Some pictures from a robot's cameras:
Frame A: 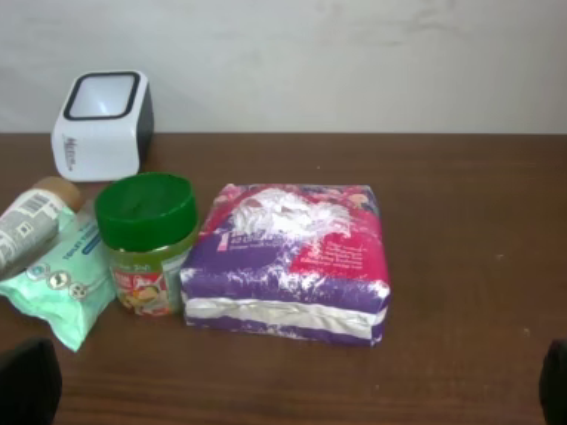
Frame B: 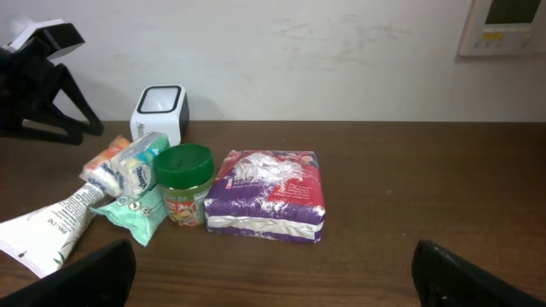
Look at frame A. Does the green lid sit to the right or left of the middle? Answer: left
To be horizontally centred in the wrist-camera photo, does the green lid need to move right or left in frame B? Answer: right
